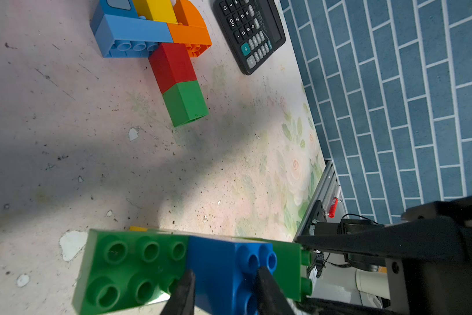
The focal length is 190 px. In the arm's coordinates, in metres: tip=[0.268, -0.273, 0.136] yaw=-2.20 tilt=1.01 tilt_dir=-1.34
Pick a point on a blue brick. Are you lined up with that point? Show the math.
Blue brick: pixel (215, 255)
Where the gripper would land if lowered vertically: (225, 269)
Error right in the picture ≈ -0.004 m
Error up in the picture ≈ 0.006 m
Picture right, in the arm's axes = (cos(yaw), sin(yaw)) = (cos(-2.20), sin(-2.20)) = (-0.589, -0.808)
Picture up, in the arm's axes = (-sin(yaw), cos(yaw)) = (0.808, -0.589)
Move = error right × picture right + error up × picture up = -0.004 × (-0.589, -0.808) + 0.006 × (0.808, -0.589) = (0.007, 0.000) m
Target = tip + move = (0.268, -0.273) + (0.007, 0.000) = (0.275, -0.273) m
Length of the move = √(0.007² + 0.000²) = 0.007 m
Lined up (within 0.02 m)? 0.007 < 0.02, so yes
